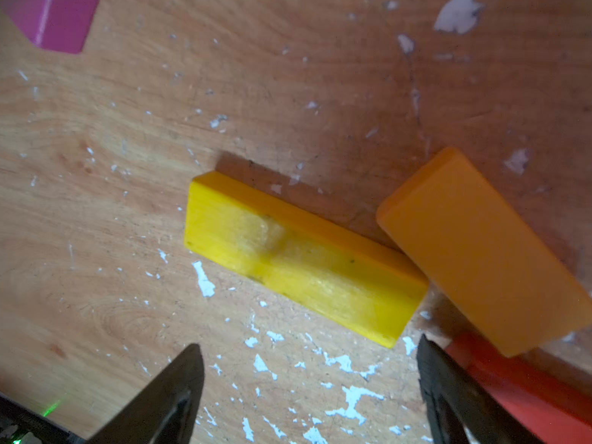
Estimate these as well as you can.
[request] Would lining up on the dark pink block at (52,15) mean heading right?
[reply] No
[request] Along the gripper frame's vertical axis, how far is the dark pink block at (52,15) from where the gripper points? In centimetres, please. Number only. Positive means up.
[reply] 11
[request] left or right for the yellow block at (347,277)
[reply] right
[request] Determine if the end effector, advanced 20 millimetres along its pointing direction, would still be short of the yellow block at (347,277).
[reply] No
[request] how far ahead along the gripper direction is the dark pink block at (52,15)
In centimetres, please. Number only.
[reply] 5
